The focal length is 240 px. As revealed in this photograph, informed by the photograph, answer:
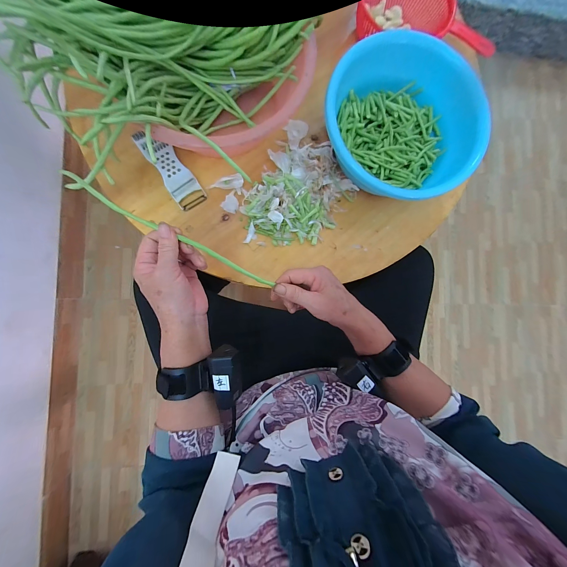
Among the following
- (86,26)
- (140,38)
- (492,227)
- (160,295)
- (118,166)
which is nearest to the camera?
(160,295)

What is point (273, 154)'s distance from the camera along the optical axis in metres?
0.47

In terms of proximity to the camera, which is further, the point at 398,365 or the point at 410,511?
the point at 398,365

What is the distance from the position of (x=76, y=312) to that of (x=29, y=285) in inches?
6.97

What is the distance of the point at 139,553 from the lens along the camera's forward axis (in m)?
0.20

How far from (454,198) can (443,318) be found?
634 millimetres

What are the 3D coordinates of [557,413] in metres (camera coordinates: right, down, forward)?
(1.151, 0.543, 1.006)

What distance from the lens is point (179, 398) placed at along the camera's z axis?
27.2 centimetres

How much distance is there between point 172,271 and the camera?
0.851 ft

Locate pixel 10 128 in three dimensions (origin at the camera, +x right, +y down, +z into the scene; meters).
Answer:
(-0.699, -0.396, 0.614)

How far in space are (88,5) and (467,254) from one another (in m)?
1.25

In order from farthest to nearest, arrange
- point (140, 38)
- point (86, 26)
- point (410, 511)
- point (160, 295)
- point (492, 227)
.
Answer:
point (492, 227) → point (140, 38) → point (86, 26) → point (160, 295) → point (410, 511)

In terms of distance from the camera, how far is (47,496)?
28.80 inches

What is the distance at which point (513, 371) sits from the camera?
99.7cm

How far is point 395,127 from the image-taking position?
46.5 cm

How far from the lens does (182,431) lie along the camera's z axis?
268mm

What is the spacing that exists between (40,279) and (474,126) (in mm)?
1135

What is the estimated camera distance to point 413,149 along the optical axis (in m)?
0.46

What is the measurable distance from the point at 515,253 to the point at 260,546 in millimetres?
1340

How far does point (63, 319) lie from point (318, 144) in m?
0.94

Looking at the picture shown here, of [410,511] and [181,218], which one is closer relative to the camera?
[410,511]

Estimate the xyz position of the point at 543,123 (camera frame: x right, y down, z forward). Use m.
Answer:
(1.106, -0.682, 1.021)

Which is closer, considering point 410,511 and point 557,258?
point 410,511
